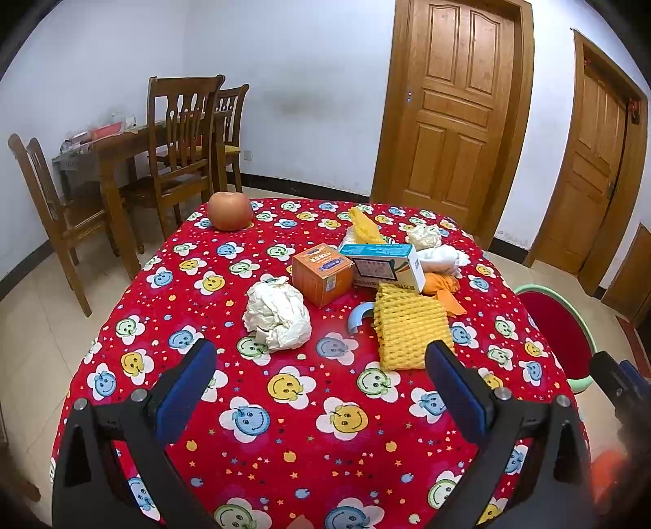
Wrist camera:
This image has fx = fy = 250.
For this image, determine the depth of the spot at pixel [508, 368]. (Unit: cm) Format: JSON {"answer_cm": 19.7}
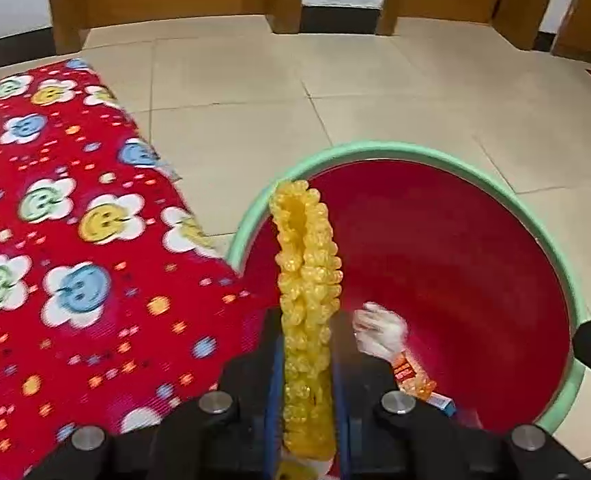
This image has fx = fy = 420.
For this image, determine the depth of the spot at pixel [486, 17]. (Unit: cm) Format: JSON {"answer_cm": 195.3}
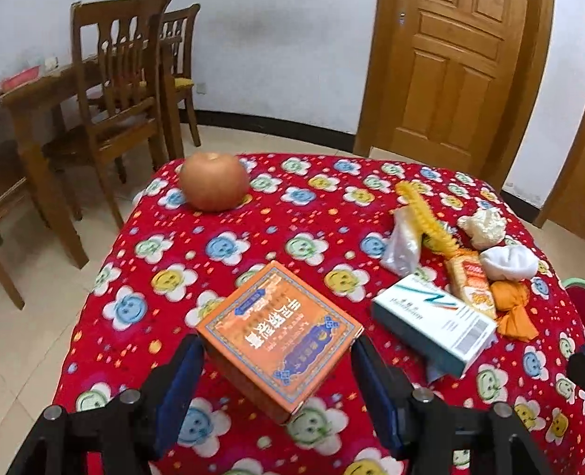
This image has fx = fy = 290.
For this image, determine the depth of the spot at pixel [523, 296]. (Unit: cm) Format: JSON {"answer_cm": 21.0}
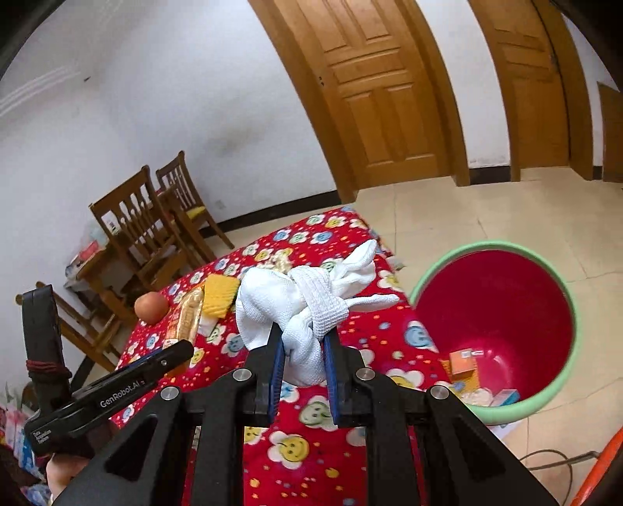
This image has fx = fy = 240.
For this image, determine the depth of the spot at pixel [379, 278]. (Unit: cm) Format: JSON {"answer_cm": 28.1}
